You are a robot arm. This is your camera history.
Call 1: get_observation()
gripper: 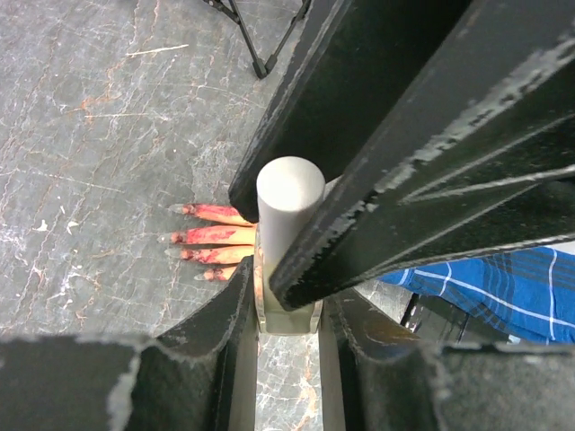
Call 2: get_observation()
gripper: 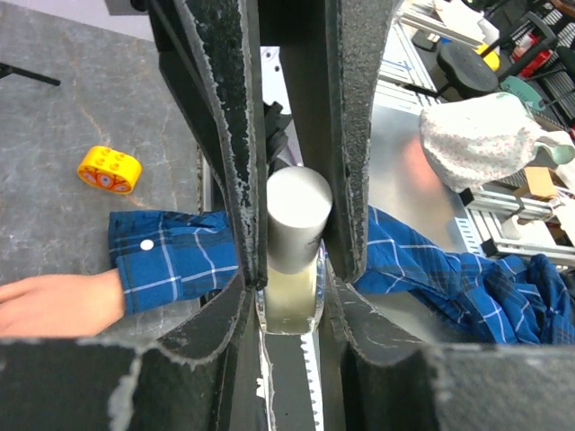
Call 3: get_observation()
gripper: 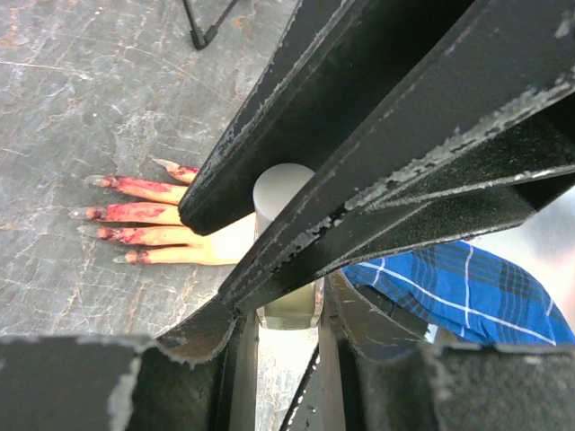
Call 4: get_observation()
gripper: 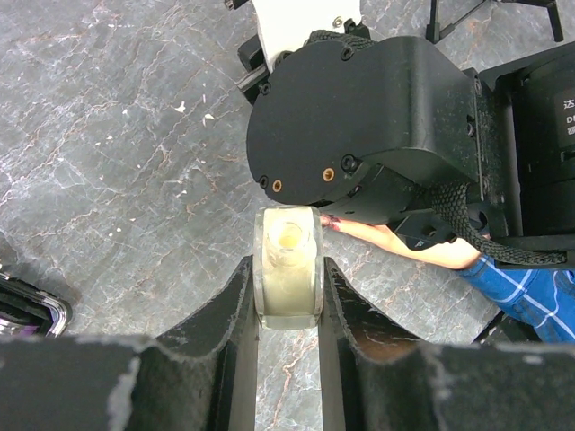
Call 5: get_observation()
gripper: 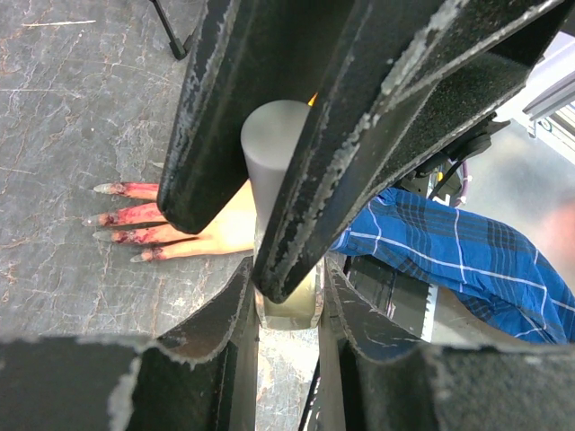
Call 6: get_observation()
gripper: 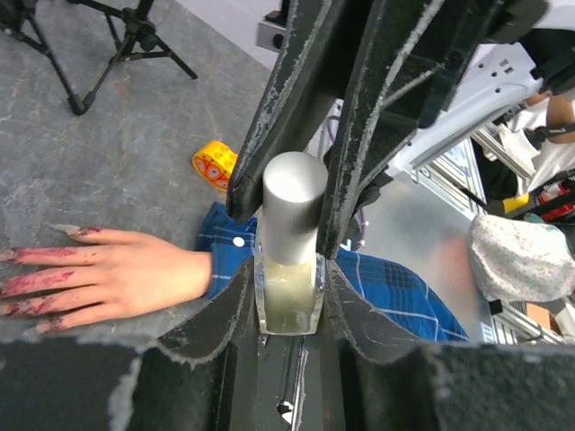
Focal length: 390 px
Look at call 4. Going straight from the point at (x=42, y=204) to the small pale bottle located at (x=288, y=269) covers 27 cm.
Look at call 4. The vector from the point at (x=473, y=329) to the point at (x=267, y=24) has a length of 36 cm.
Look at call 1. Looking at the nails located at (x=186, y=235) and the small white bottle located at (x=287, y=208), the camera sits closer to the small white bottle.
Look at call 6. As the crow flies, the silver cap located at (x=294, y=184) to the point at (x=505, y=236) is 81 cm.
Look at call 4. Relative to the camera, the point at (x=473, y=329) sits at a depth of 39 cm.
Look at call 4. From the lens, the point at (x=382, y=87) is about 11 cm away.
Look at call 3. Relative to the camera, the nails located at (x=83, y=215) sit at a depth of 33 cm.
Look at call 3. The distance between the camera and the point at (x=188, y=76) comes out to 41 cm.
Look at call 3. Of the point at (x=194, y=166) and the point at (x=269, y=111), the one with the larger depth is the point at (x=194, y=166).
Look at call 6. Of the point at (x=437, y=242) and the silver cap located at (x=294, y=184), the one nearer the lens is the silver cap located at (x=294, y=184).
